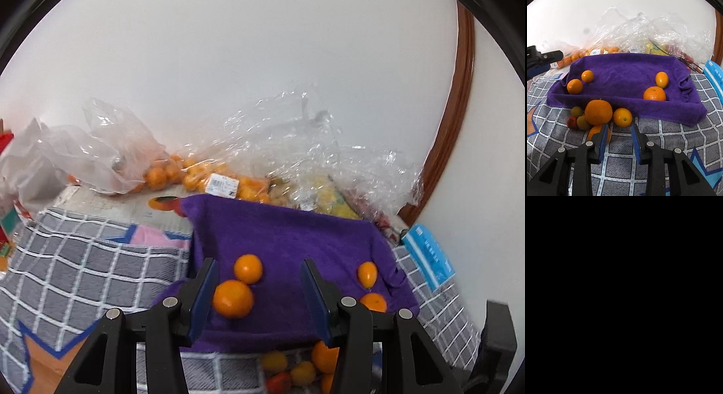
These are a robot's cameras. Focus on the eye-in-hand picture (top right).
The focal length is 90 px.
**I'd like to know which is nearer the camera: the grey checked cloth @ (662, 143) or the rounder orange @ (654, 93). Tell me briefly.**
the grey checked cloth

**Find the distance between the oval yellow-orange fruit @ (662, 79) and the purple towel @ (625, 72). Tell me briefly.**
Roughly 11.0 centimeters.

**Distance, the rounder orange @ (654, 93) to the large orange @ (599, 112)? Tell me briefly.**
9.6 centimeters

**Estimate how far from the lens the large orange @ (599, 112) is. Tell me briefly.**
12.7 centimeters from the camera.

